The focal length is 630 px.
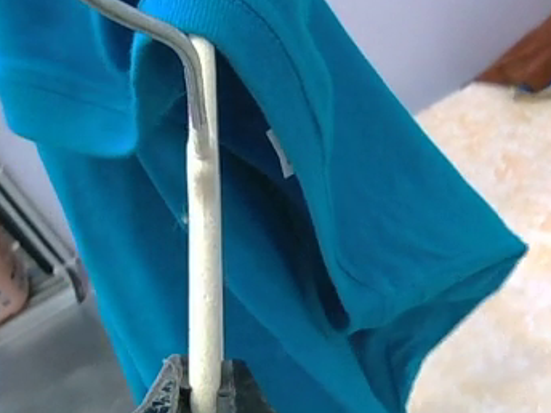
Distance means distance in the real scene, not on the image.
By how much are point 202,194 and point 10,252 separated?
95.5 centimetres

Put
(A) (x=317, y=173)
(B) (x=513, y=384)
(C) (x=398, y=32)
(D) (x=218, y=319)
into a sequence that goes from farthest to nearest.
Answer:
(C) (x=398, y=32), (B) (x=513, y=384), (A) (x=317, y=173), (D) (x=218, y=319)

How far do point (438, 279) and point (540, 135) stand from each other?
24.46 inches

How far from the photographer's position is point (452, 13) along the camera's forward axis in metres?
0.918

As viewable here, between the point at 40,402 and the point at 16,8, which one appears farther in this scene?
the point at 40,402

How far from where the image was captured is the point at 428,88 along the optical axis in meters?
0.958

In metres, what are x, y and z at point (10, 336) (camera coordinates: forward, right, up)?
(0.935, -0.414, -0.202)

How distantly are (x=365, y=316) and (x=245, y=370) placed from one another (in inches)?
3.15

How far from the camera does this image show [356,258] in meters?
0.200

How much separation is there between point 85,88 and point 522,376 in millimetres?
456

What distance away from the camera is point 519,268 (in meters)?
0.616

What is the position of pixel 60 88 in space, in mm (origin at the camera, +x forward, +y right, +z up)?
(192, -66, 36)

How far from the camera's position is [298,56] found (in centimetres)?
16.8

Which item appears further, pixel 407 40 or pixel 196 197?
pixel 407 40

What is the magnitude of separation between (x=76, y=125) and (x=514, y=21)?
2.906 ft

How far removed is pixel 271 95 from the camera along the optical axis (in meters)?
0.163

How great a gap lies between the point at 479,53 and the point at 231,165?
0.856 metres

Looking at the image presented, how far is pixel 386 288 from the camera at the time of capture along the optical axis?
0.662ft

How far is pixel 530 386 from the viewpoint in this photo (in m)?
0.511

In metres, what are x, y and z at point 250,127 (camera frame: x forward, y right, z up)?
(0.178, -0.007, 0.022)

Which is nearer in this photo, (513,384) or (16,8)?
(16,8)

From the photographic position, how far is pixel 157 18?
149 millimetres

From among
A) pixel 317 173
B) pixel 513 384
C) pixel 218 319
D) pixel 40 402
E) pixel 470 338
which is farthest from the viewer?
pixel 40 402
